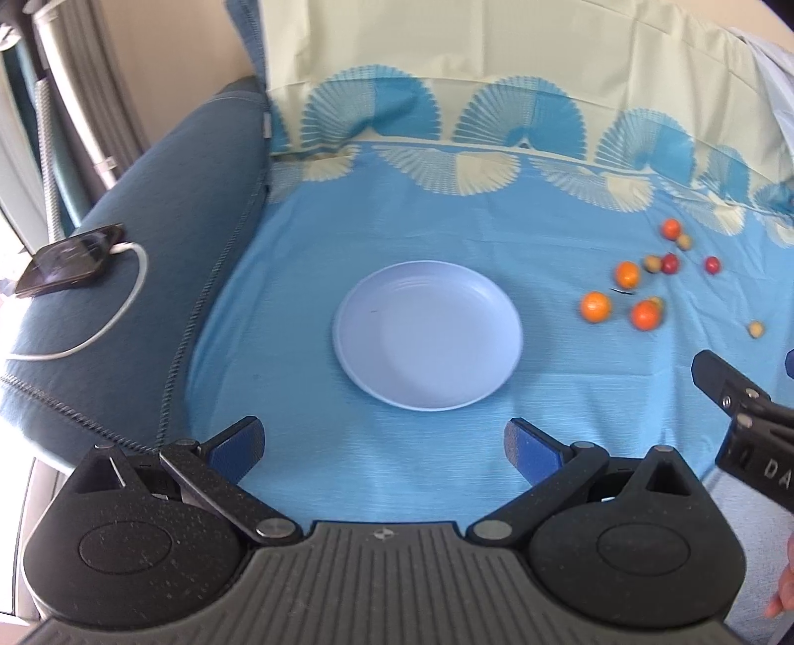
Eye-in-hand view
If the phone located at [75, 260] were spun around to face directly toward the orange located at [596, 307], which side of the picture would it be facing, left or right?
right
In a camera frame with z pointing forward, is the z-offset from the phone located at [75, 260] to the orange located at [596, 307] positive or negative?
positive
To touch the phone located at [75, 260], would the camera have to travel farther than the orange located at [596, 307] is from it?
no
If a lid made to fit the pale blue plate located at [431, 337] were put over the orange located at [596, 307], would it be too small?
no
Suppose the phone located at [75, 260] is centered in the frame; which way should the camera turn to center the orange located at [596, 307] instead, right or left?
right
